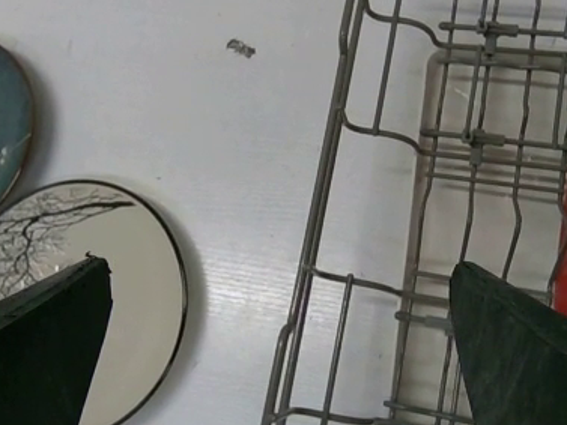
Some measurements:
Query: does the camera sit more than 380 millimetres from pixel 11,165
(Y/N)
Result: Y
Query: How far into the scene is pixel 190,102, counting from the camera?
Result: around 52.7 centimetres
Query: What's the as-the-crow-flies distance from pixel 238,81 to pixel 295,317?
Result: around 25.8 centimetres
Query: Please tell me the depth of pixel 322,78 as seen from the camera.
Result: around 50.2 centimetres
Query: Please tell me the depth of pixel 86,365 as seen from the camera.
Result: around 13.6 centimetres
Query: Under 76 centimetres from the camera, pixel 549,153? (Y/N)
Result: Y
